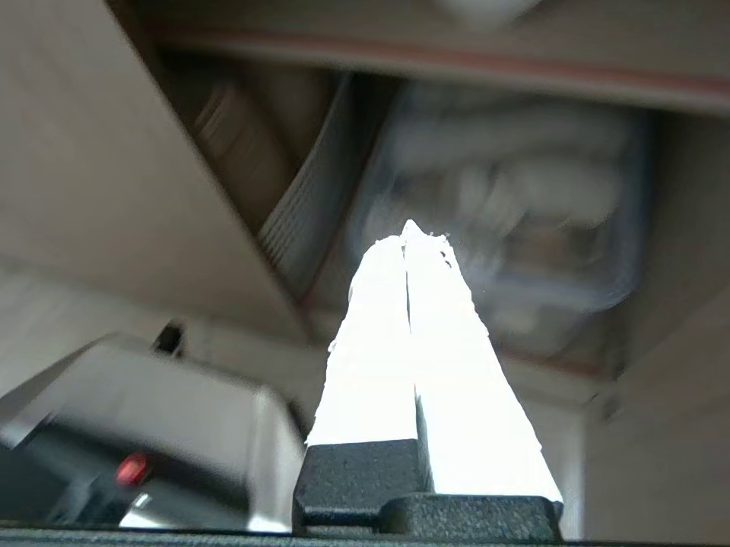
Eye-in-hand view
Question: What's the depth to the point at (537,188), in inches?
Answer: around 21.8 inches

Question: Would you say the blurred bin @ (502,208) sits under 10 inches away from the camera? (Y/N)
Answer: N

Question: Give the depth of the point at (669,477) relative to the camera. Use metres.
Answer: around 0.390 metres

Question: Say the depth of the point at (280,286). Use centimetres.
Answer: around 58.4 centimetres

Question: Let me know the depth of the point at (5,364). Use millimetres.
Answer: around 860 millimetres

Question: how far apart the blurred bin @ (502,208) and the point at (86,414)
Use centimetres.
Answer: around 53.0 centimetres

